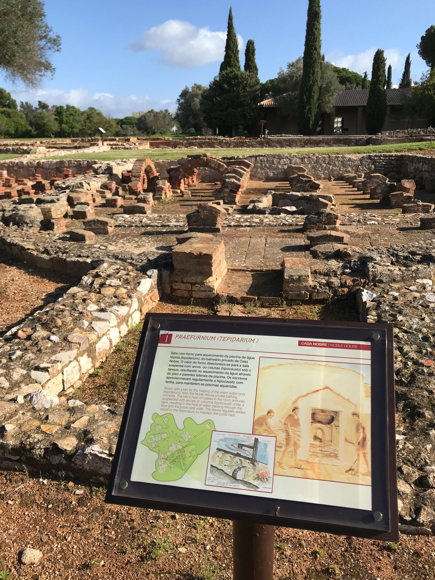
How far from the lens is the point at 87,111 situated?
44198 mm

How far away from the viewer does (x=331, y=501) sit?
162cm

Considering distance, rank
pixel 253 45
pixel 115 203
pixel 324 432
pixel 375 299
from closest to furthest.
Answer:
pixel 324 432 → pixel 375 299 → pixel 115 203 → pixel 253 45

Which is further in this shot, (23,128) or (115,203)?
(23,128)

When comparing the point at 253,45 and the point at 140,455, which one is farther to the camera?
the point at 253,45

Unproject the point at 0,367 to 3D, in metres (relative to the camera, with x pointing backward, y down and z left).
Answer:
(-4.19, 0.74, 2.08)

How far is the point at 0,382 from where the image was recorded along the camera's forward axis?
12.9 feet

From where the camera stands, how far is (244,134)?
41.3 meters

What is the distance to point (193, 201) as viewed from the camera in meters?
15.5

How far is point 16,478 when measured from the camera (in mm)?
3295

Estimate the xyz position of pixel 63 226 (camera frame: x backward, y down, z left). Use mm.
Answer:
(-10702, -1566, 3774)

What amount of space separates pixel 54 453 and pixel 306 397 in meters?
2.25

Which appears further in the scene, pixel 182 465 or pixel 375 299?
pixel 375 299

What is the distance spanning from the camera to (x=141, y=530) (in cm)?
288

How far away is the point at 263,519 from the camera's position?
1.64m

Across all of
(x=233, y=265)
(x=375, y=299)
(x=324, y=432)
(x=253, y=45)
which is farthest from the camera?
(x=253, y=45)

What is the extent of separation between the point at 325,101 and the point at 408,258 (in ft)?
117

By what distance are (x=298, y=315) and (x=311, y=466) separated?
4.53m

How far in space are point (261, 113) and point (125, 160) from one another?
2373cm

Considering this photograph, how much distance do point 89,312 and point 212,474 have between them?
160 inches

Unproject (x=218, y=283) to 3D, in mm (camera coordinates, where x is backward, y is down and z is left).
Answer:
(-6938, -111, -15)

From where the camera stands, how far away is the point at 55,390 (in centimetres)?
421

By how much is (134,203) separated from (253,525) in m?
12.9
